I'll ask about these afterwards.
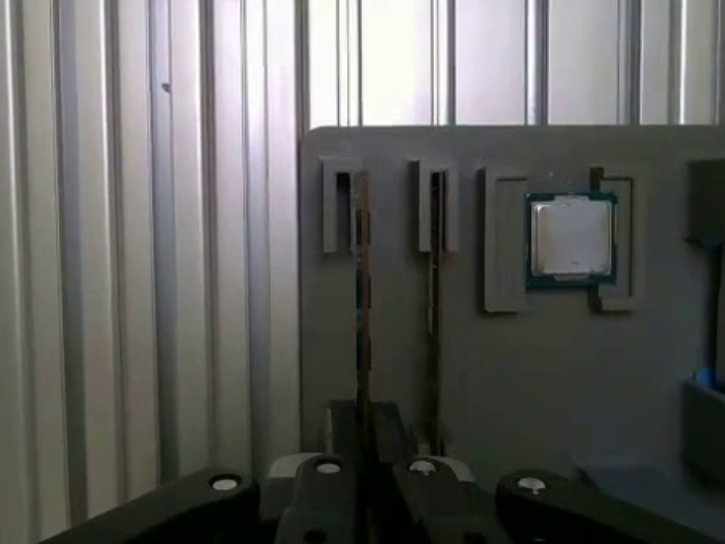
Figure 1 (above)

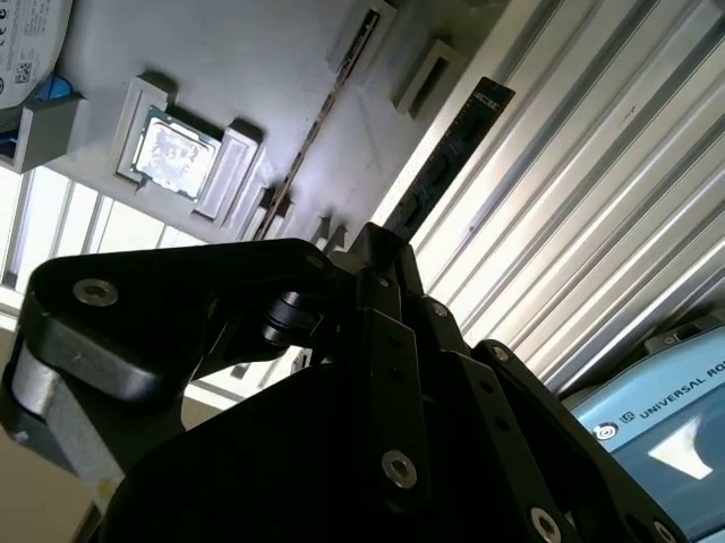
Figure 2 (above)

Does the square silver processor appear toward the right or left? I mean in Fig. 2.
left
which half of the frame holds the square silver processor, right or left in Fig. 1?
right
